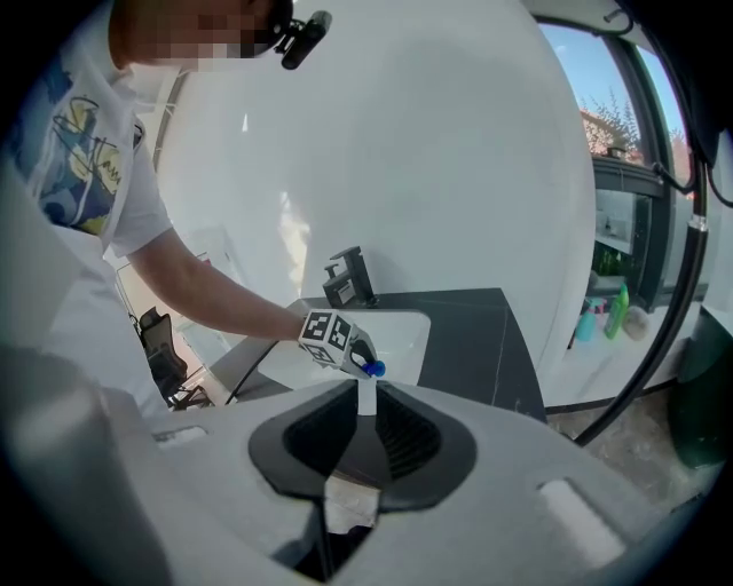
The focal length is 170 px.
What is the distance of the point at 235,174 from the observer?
23.37 inches

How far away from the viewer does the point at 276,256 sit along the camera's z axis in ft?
2.332

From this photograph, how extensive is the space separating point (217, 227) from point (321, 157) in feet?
2.724

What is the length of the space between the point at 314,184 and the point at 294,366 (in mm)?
556

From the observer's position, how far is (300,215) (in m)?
0.571

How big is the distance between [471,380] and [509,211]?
39.6 cm

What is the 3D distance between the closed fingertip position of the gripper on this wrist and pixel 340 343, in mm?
204

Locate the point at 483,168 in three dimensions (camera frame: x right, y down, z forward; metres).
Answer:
(0.272, -0.294, 0.312)

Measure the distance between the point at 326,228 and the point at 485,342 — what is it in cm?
54.8

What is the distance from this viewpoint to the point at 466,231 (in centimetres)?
39.9

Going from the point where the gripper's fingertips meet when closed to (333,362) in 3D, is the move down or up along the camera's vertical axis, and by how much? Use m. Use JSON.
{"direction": "down", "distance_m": 0.071}

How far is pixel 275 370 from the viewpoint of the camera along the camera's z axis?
1.301ft

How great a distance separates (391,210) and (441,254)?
7.36 inches

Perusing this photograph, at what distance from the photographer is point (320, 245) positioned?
0.599 m

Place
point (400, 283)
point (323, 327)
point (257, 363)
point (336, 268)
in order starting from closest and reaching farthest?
point (323, 327)
point (257, 363)
point (400, 283)
point (336, 268)

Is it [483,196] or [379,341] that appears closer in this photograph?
[483,196]

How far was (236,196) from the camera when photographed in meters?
0.649

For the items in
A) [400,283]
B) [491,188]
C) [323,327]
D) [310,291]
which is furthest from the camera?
[310,291]

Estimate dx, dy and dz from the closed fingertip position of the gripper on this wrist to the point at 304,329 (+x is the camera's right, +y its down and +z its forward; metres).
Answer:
(-0.109, 0.011, 0.192)

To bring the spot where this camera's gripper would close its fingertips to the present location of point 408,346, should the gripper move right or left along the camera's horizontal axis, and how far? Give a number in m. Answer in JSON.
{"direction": "right", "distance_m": 0.116}

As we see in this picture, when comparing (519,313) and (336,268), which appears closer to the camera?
(519,313)

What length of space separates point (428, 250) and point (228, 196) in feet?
3.200

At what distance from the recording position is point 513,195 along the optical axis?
0.309 metres

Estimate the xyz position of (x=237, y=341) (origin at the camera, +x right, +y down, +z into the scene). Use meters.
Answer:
(-0.776, 0.287, 0.869)

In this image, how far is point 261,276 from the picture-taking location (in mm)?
821

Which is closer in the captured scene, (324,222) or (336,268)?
(324,222)

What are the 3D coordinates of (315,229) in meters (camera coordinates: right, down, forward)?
(-0.186, -0.225, 0.575)
